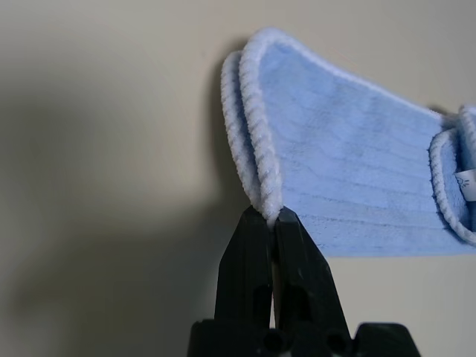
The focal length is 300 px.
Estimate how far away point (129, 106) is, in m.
0.135
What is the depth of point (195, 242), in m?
0.143
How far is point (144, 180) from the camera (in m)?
0.134
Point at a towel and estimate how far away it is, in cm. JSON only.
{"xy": [328, 146], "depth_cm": 16.5}
